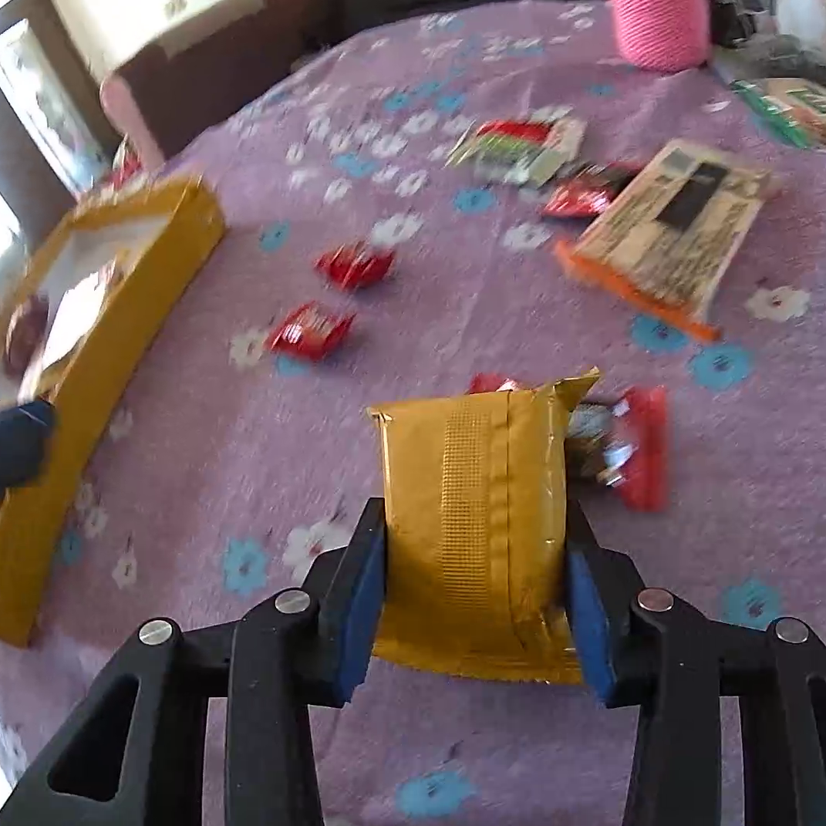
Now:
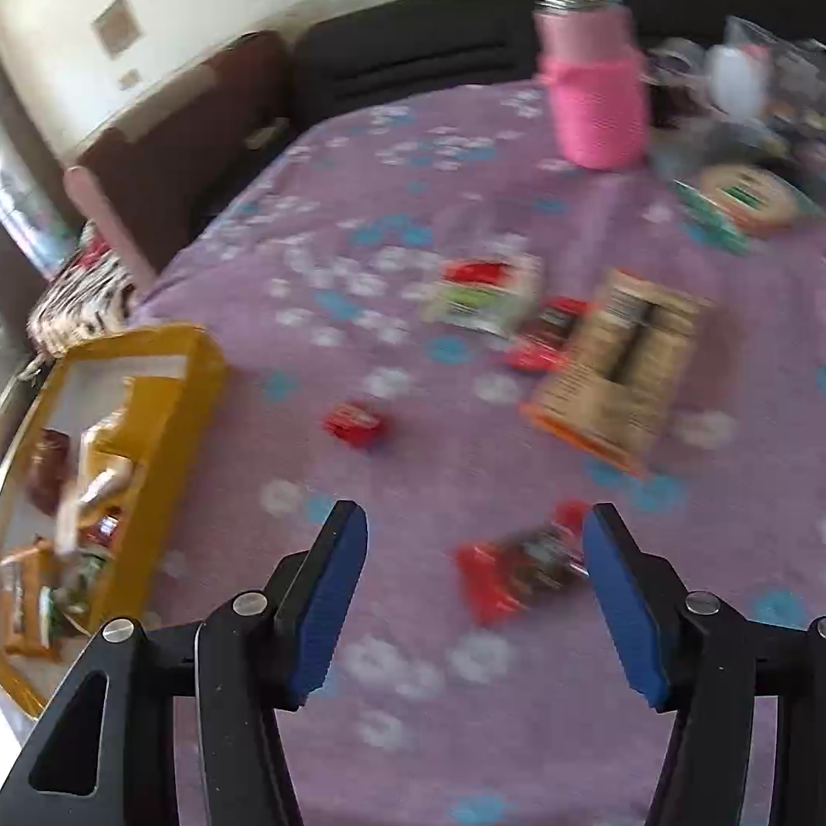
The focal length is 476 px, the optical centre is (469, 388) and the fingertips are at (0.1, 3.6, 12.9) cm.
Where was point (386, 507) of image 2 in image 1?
[374, 357]
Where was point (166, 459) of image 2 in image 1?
[131, 303]
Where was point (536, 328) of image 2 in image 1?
[576, 181]
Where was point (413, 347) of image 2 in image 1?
[432, 198]
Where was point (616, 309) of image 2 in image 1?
[671, 164]
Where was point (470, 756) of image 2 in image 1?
[430, 711]
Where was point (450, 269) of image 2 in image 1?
[485, 126]
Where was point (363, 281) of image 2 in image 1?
[387, 144]
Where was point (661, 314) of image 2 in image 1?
[721, 175]
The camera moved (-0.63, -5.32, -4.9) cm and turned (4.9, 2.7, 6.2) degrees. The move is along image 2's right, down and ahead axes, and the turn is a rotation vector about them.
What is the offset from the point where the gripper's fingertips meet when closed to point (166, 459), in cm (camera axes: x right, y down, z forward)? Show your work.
In image 1: (131, 303)
Lens distortion: too large to triangulate
Depth ~ 26.0 cm
Right of the camera ~ -19.6 cm
Down from the camera ~ 4.6 cm
Offset = (right, down, depth) - fingertips = (-19.6, 4.6, 26.0) - (0.1, 3.6, 12.9) = (-19.7, 1.0, 13.1) cm
Is that point where the fingertips would close? no
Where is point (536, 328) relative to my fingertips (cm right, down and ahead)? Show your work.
In image 1: (576, 181)
Lens distortion: too large to triangulate
Depth ~ 26.7 cm
Right of the camera = (x - centre x) * depth / focal length = (536 - 469) * 26.7 / 476 = 3.8 cm
Down from the camera = (y - centre y) * depth / focal length = (328 - 388) * 26.7 / 476 = -3.4 cm
Offset = (right, down, depth) - fingertips = (3.8, -3.4, 26.7) - (0.1, 3.6, 12.9) = (3.7, -7.0, 13.8) cm
Is that point where the fingertips would close? no
